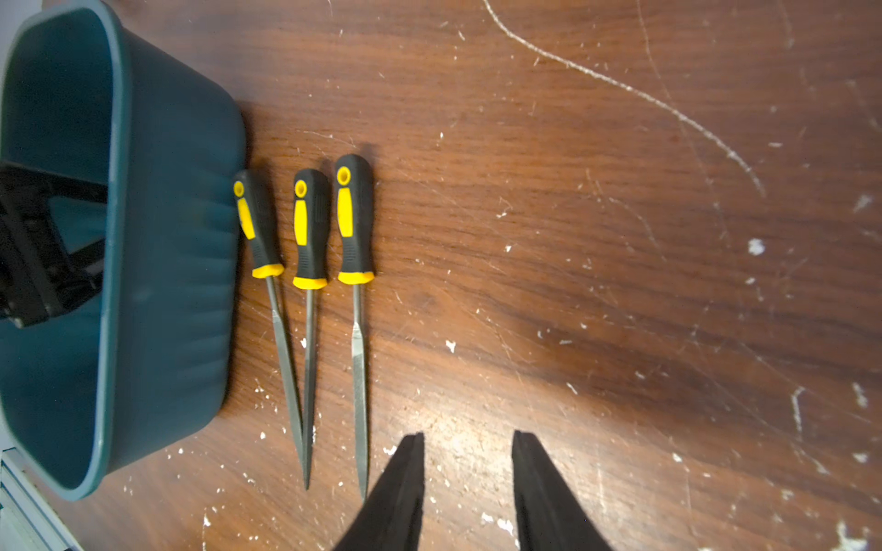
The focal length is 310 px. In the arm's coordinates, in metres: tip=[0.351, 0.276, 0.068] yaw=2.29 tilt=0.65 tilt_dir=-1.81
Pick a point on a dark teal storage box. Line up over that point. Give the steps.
Dark teal storage box: at (115, 375)
Where the gripper would land: (508, 404)
Gap right in the picture ≈ -0.181 m
Gap up in the picture ≈ 0.008 m
Picture right, in the arm's axes = (cos(yaw), sin(yaw)) = (cos(2.29), sin(2.29)) = (-0.659, 0.752)
Picture up, in the arm's axes = (-sin(yaw), cos(yaw)) = (-0.752, -0.659)
Move = gap right × picture right + gap up × picture up = -0.181 × (-0.659, 0.752) + 0.008 × (-0.752, -0.659) = (0.113, -0.141) m
Target = tip + move = (0.351, 0.276) + (0.113, -0.141) = (0.464, 0.135) m
Distance to move = √(0.113² + (-0.141)²) = 0.181 m
Already lined up (within 0.02 m)? 0.181 ≥ 0.02, so no
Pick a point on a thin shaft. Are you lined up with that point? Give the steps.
Thin shaft: at (286, 368)
Where the gripper would land: (508, 404)
Gap right in the picture ≈ -0.140 m
Gap up in the picture ≈ 0.003 m
Picture right, in the arm's axes = (cos(yaw), sin(yaw)) = (cos(2.29), sin(2.29)) = (-0.659, 0.752)
Picture up, in the arm's axes = (-sin(yaw), cos(yaw)) = (-0.752, -0.659)
Move = gap right × picture right + gap up × picture up = -0.140 × (-0.659, 0.752) + 0.003 × (-0.752, -0.659) = (0.090, -0.107) m
Target = tip + move = (0.351, 0.276) + (0.090, -0.107) = (0.441, 0.169) m
Distance to move = √(0.090² + (-0.107)²) = 0.140 m
Lined up (within 0.02 m)? 0.140 ≥ 0.02, so no
